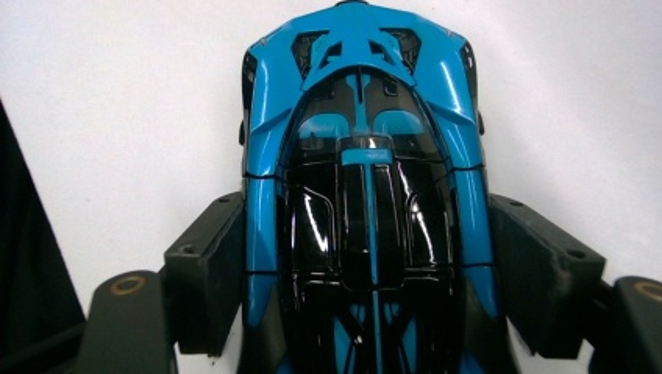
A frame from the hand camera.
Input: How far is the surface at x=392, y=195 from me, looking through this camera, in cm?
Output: 7.7cm
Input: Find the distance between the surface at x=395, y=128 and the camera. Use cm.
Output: 8.1cm
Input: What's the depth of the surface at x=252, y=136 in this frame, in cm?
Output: 8.2cm
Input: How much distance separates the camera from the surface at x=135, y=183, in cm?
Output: 13.6cm
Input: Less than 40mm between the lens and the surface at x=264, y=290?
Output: No
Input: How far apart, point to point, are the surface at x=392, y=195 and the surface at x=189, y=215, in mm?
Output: 89mm
